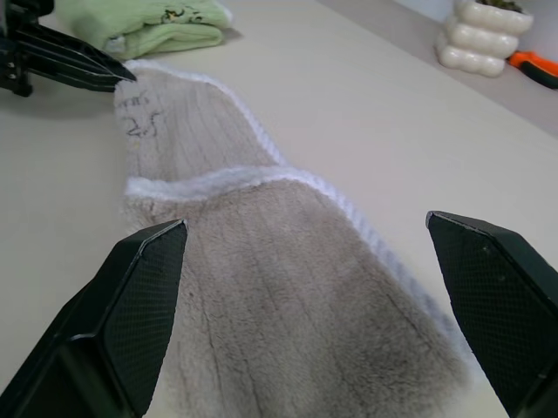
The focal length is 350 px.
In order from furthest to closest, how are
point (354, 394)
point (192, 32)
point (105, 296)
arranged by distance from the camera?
point (192, 32)
point (354, 394)
point (105, 296)

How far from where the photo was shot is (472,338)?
78mm

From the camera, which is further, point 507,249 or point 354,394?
point 354,394

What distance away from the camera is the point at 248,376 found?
0.144m

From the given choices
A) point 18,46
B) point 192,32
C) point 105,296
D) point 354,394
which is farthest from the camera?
point 192,32

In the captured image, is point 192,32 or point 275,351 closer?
point 275,351

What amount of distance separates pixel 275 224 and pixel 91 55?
199mm

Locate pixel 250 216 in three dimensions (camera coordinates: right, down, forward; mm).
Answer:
(-15, 5, 204)

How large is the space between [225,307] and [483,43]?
1.624 feet

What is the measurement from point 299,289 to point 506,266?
0.113 metres

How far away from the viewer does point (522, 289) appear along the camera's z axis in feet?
0.205

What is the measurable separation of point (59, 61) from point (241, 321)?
0.237 meters

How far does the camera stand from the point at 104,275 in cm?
6.5

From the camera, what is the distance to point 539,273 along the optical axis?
6.4 centimetres

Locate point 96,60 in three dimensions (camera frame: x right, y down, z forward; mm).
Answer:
(-139, -115, 263)

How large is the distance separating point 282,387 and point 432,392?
0.196ft

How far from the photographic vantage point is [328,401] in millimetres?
136

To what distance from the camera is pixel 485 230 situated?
3.03 inches

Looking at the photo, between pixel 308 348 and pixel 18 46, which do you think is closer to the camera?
pixel 308 348

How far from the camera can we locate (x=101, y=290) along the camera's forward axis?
0.204 ft

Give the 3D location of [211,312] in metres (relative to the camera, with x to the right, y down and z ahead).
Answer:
(-0.030, 0.049, 0.162)

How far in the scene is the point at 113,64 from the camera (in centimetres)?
27.4

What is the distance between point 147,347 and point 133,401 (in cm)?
1.0
